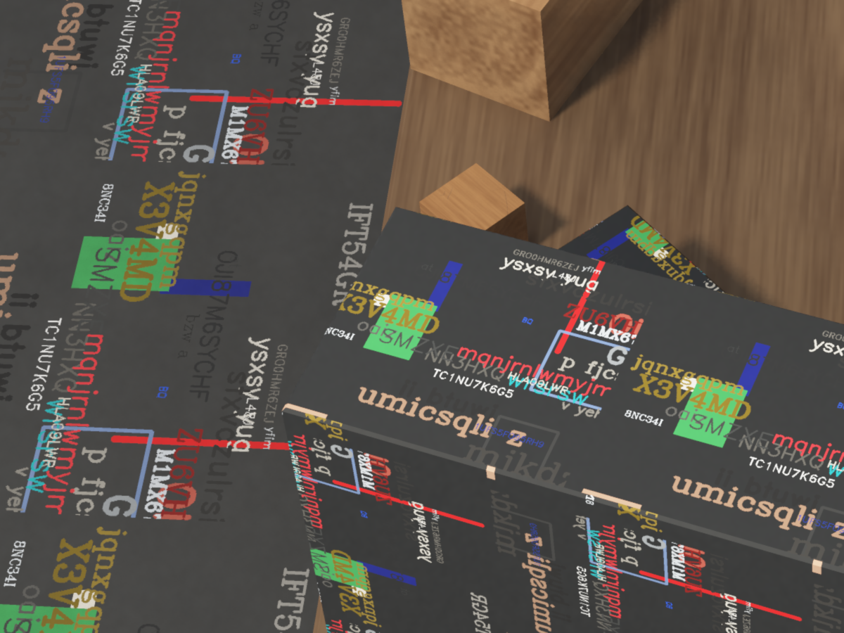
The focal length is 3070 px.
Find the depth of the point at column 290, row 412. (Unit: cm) About 68.9cm.
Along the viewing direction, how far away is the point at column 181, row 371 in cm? It's 205.4cm away.
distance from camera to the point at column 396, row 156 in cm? The depth is 103.6cm.
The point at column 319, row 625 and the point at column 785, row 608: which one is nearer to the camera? That would be the point at column 785, row 608.
